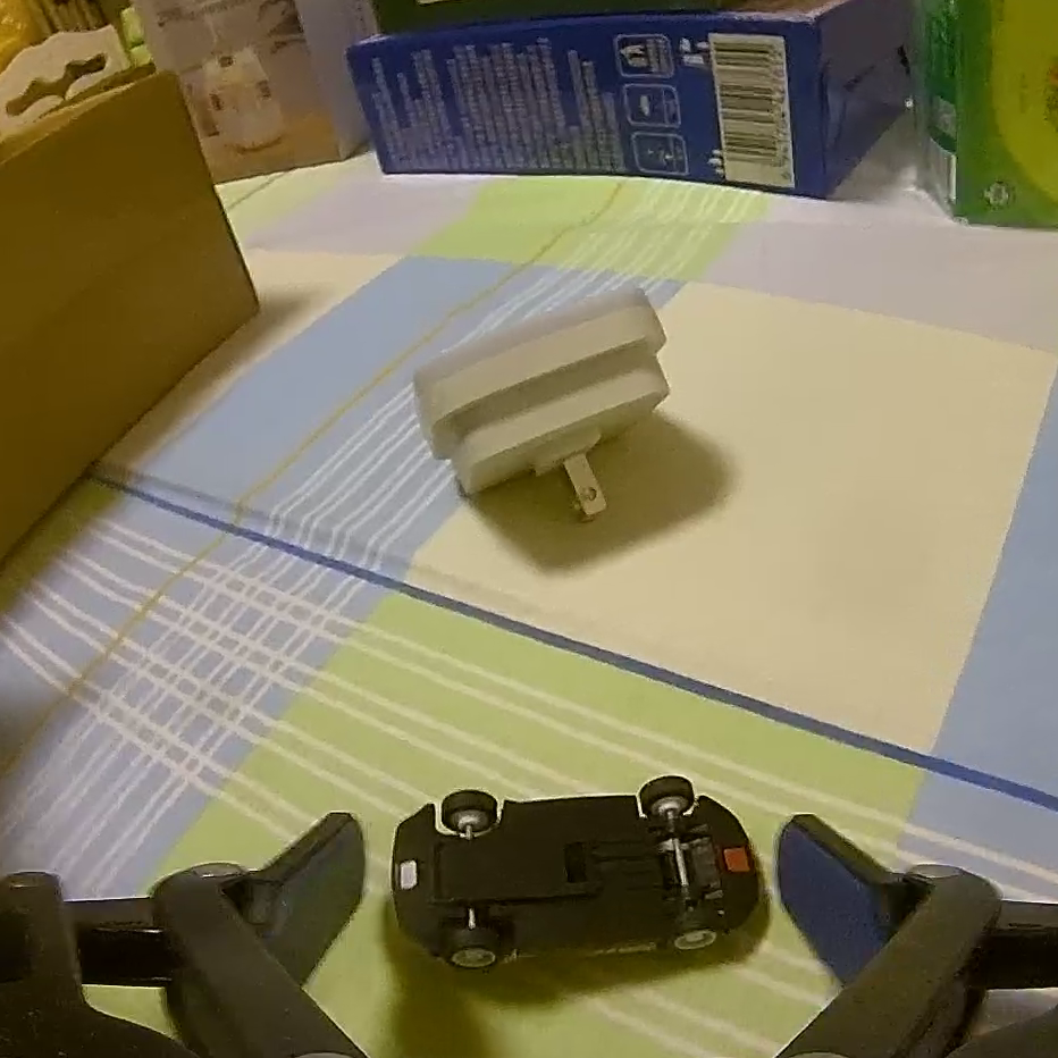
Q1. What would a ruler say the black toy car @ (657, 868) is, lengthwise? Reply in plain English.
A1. It measures roughly 6.7 cm.

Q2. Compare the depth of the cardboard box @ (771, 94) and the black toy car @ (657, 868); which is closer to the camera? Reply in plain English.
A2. The black toy car is in front.

